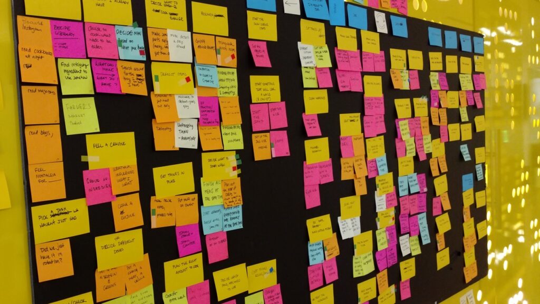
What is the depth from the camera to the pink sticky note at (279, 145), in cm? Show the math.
Edges: (277, 130), (281, 156)
True size across the line of sight ≈ 7.9 cm
Apparent size = √((281 - 277)² + (156 - 130)²) = 26 px
Focal length ≈ 400 px
Distance = focal length × true size / apparent size = 400 × 7.9 / 26 = 121.5 cm
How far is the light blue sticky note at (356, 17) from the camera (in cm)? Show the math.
Edges: (357, 5), (357, 28)
True size across the line of sight ≈ 8.0 cm
Apparent size = 28 - 5 = 23 px
Distance = focal length × true size / apparent size = 400 × 8.0 / 23 = 139.1 cm
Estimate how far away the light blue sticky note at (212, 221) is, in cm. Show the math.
Edges: (212, 205), (212, 233)
True size across the line of sight ≈ 7.4 cm
Apparent size = 233 - 205 = 28 px
Distance = focal length × true size / apparent size = 400 × 7.4 / 28 = 105.7 cm
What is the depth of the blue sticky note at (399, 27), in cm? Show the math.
Edges: (398, 16), (400, 37)
True size across the line of sight ≈ 8.1 cm
Apparent size = √((400 - 398)² + (37 - 16)²) = 21 px
Distance = focal length × true size / apparent size = 400 × 8.1 / 21 = 154.3 cm
